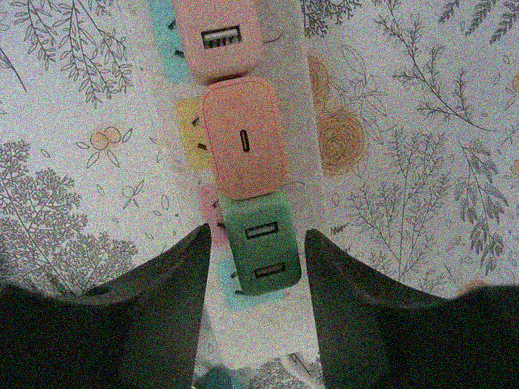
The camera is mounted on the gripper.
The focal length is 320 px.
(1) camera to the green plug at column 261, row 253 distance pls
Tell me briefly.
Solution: The green plug at column 261, row 253 appears at a camera distance of 4.8 in.
